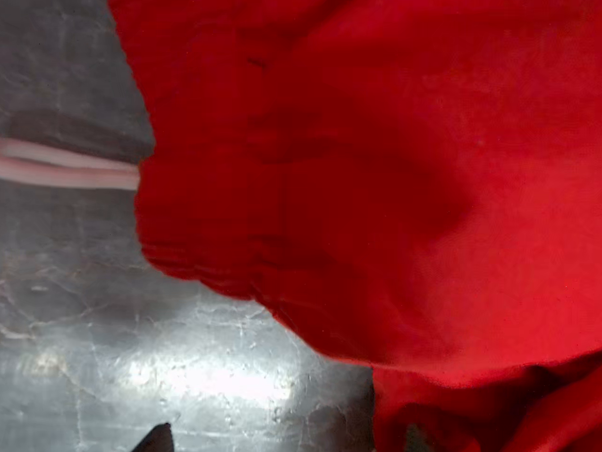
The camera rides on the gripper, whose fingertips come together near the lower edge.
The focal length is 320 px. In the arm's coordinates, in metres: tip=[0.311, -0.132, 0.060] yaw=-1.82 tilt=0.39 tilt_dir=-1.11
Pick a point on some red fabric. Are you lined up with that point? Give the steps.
Red fabric: at (545, 207)
Going straight down, the gripper lands at: (250, 353)
Error right in the picture ≈ 0.062 m
Error up in the picture ≈ 0.064 m
Picture right, in the arm's axes = (cos(yaw), sin(yaw)) = (cos(-1.82), sin(-1.82)) = (-0.247, -0.969)
Picture up, in the arm's axes = (-sin(yaw), cos(yaw)) = (0.969, -0.247)
Move = error right · picture right + error up · picture up = 0.062 · (-0.247, -0.969) + 0.064 · (0.969, -0.247) = (0.047, -0.076) m
Target = tip + move = (0.311, -0.132) + (0.047, -0.076) = (0.358, -0.208) m
Distance to move = √(0.047² + (-0.076)²) = 0.089 m
Lined up (within 0.02 m)? 0.089 ≥ 0.02, so no
